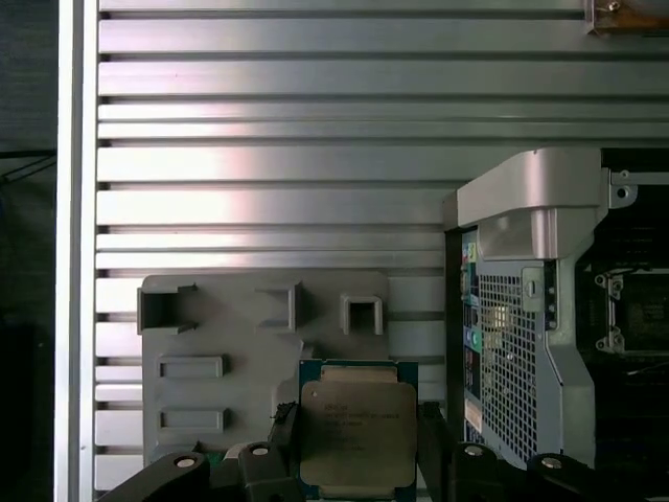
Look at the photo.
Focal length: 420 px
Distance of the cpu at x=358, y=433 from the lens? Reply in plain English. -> 15.1 cm from the camera.
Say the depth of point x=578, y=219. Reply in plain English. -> Around 20.8 cm.
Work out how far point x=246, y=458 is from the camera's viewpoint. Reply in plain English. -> It's 10.5 cm away.
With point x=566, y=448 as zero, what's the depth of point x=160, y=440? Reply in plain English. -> Point x=160, y=440 is farther by 15.8 cm.
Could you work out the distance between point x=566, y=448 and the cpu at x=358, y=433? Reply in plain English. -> 12.2 cm or so.
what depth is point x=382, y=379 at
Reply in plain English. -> Depth: 15.5 cm.
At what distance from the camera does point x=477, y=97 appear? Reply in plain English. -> About 37.9 cm.
